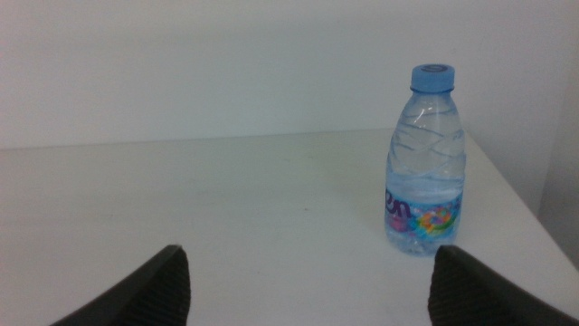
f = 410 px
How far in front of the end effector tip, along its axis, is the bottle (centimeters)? Approx. 21.7 cm.
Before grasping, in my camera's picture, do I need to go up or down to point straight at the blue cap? Head up to aim at the blue cap.
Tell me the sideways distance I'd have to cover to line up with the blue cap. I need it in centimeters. That's 10.2 cm to the right.
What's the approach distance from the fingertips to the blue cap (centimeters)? Roughly 21.7 cm.
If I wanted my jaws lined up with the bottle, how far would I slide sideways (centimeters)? Looks like 10.6 cm to the right.
